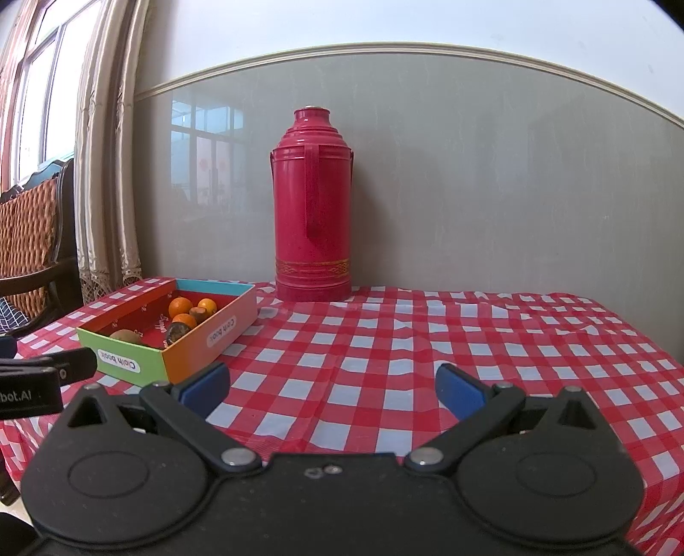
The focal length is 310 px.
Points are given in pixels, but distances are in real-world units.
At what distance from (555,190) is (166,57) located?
3.603 feet

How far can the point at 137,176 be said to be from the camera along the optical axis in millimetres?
758

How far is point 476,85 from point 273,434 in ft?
2.393

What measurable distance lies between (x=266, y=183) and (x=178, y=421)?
2.273ft

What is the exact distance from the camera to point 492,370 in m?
0.347

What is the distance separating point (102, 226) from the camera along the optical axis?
677mm

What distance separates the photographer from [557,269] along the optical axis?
0.602 metres

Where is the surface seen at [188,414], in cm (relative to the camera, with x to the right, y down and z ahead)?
(-3.7, 3.1, 7.1)

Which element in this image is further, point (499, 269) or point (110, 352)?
point (499, 269)

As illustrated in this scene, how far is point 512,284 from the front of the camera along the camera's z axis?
63.4 centimetres

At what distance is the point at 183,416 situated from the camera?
0.227 feet

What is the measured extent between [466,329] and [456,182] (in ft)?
1.070

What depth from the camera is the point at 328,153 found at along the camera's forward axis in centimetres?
50.2

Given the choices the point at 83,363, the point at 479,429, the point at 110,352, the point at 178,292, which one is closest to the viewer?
the point at 479,429

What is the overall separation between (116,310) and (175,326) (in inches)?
4.10

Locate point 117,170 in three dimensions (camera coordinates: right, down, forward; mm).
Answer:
(-583, -322, 671)

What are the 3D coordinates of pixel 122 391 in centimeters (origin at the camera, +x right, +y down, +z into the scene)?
(-24.0, 11.5, 29.2)

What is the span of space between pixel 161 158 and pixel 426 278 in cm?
75.3

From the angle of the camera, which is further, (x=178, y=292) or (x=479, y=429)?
(x=178, y=292)

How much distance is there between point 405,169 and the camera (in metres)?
0.623

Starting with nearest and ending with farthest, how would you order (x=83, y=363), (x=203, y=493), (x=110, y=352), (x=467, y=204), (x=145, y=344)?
(x=203, y=493) < (x=83, y=363) < (x=110, y=352) < (x=145, y=344) < (x=467, y=204)

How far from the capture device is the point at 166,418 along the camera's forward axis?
67mm

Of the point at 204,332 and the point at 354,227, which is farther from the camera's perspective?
the point at 354,227
